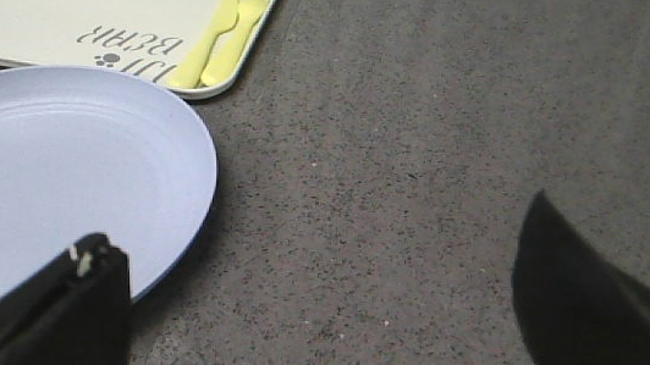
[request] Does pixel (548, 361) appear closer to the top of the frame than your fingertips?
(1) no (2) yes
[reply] 1
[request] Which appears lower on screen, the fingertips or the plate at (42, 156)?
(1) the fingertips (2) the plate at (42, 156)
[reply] 1
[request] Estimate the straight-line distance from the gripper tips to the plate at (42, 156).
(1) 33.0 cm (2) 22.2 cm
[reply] 1
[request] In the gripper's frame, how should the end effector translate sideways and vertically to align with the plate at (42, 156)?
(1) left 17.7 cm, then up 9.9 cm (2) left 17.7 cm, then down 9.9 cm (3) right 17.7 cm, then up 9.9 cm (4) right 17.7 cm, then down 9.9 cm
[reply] 2
